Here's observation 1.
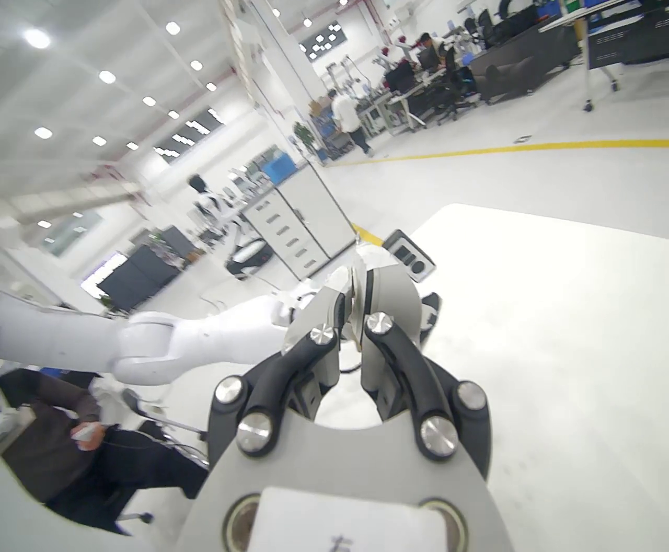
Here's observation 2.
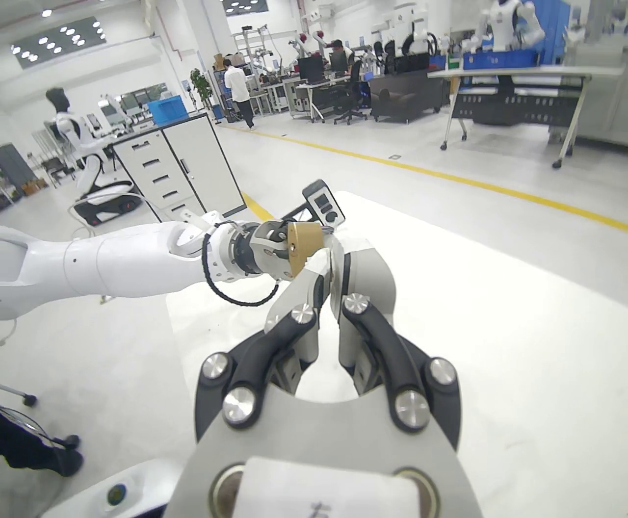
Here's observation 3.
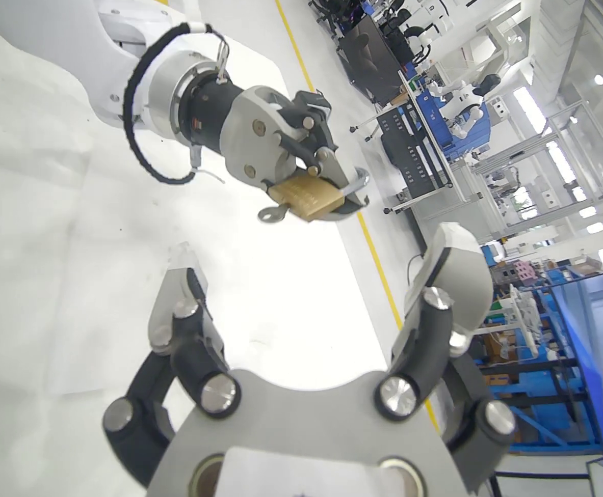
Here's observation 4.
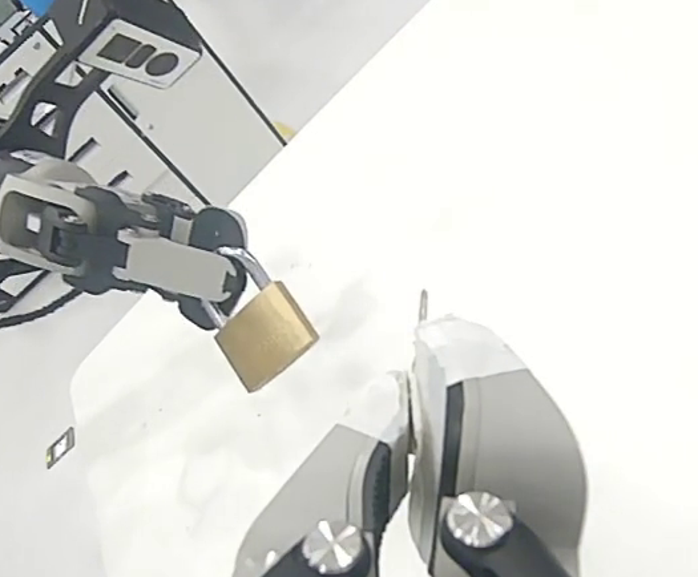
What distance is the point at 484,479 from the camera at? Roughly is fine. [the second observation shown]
It's roughly 0.2 m from the lens.
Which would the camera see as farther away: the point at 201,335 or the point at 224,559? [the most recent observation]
The point at 201,335 is the farther one.
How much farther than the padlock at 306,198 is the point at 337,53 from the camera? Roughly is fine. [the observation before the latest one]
The point at 337,53 is 3.5 m farther back.
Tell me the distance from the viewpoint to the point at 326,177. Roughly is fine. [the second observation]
It's about 2.7 m away.
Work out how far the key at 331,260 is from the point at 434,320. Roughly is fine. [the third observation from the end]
Close to 0.3 m.
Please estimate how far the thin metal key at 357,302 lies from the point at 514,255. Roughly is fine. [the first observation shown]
Roughly 0.5 m.
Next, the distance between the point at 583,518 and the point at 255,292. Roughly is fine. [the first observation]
Roughly 3.2 m in a straight line.
